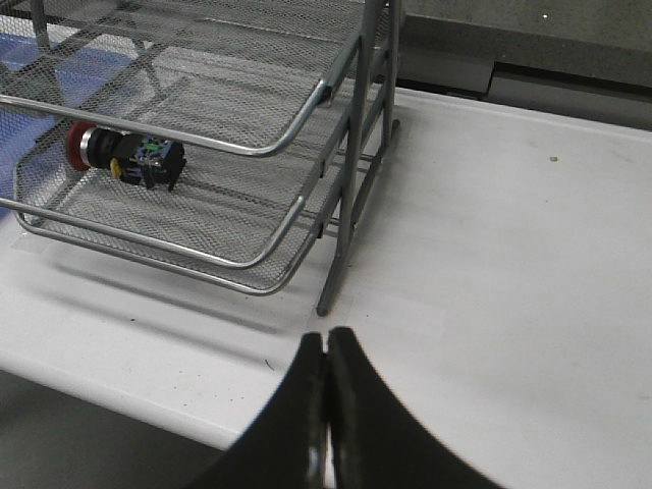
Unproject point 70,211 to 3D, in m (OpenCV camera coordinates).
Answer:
(-0.201, -0.017, 0.404)

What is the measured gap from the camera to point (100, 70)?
38.0 centimetres

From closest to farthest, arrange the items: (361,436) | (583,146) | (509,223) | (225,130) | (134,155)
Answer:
(361,436)
(225,130)
(134,155)
(509,223)
(583,146)

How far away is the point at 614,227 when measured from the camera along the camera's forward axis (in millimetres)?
482

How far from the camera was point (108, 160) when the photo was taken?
13.91 inches

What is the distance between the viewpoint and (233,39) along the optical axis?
394mm

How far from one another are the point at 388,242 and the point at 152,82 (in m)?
0.240

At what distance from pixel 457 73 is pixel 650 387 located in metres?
0.401

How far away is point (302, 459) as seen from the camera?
2.57 inches

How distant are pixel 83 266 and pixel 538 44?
0.514 m

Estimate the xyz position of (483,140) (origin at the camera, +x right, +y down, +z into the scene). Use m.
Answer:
(0.182, -0.105, 0.572)

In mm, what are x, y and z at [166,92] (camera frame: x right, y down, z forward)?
(-109, -98, 351)

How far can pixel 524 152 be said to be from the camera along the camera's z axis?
0.557 m

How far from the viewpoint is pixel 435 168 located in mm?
538

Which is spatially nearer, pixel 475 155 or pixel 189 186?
pixel 189 186

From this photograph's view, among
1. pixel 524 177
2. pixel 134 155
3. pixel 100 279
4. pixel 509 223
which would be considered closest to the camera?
pixel 134 155

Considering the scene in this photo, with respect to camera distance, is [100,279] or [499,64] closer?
[100,279]

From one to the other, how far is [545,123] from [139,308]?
0.489m

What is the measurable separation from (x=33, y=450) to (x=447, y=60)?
1.105 meters

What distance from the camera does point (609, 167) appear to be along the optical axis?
54.2 centimetres

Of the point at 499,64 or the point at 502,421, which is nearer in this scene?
the point at 502,421

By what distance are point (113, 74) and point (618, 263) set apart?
45.0 cm

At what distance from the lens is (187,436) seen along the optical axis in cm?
35.1
